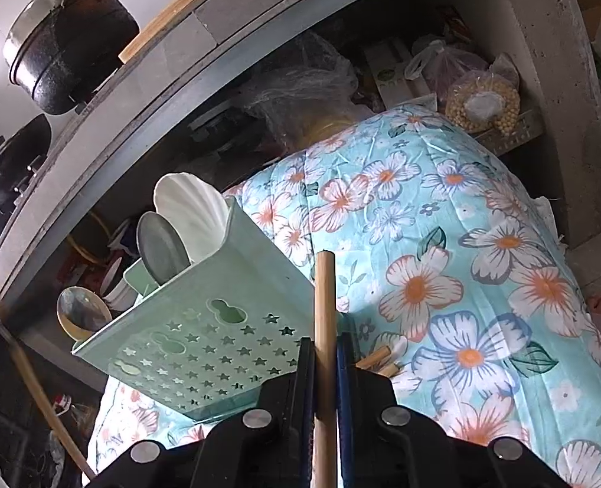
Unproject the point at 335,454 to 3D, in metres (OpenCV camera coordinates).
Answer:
(0.010, 0.064, 0.097)

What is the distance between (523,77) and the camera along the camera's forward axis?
0.49 meters

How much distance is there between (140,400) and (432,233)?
0.36m

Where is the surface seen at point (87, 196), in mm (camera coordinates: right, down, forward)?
(-381, -88, 566)

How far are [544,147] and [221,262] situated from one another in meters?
0.64

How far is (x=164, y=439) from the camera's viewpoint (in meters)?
0.30

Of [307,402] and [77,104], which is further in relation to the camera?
[77,104]

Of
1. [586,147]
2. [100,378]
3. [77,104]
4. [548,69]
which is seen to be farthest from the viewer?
[100,378]

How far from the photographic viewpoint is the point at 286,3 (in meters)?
0.36

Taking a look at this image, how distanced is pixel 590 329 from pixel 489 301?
7.4 centimetres

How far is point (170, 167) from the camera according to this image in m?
1.02

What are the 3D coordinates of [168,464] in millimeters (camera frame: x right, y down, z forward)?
(-29, 47, 64)

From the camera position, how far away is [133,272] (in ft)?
0.91

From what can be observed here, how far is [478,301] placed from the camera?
217 mm

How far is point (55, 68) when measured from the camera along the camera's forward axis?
1.635ft

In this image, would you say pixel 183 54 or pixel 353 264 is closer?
pixel 353 264

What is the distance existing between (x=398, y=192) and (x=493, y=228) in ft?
0.35

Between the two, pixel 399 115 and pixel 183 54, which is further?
pixel 399 115

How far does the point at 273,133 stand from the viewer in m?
0.69

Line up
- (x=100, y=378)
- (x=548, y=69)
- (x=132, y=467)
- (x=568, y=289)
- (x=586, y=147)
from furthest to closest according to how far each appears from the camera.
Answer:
(x=100, y=378) → (x=586, y=147) → (x=548, y=69) → (x=568, y=289) → (x=132, y=467)

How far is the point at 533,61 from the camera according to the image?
16.69 inches

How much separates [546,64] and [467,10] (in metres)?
0.21

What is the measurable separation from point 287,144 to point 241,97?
0.14 metres
